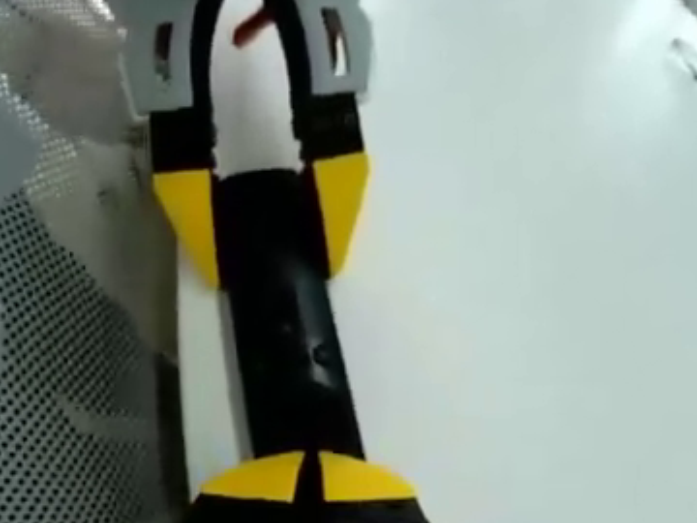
Question: Estimate depth: the remote at (287, 336). I need it in cm.
Answer: 13.8 centimeters

Question: Which lies at the greater depth: pixel (483, 136) or pixel (97, 427)?
Answer: pixel (483, 136)

Question: Say how far pixel (455, 305) is from the remote at (287, 336). I need it in cm.
Answer: 7.5 centimeters

Question: How far off is pixel (483, 136) from pixel (332, 458) (cm)?
Answer: 19.0 centimeters

Question: Estimate the distance between the camera and pixel (332, 458). I need it in cm.
Answer: 10.7 centimeters

